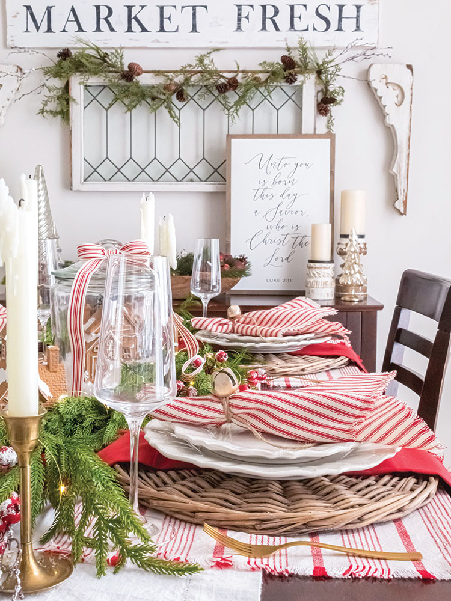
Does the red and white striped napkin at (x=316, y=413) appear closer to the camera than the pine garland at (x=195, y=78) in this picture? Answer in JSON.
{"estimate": true}
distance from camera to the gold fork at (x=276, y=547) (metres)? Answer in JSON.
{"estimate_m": 0.96}
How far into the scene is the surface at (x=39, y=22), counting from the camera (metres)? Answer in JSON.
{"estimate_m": 3.05}
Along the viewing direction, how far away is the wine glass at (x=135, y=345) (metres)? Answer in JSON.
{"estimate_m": 0.99}
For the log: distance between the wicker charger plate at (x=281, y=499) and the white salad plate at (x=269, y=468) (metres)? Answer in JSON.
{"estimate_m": 0.04}
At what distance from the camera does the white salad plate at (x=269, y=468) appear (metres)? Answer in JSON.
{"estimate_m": 1.07}
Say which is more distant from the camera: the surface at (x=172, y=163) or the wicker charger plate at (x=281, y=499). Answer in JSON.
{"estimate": "surface at (x=172, y=163)"}
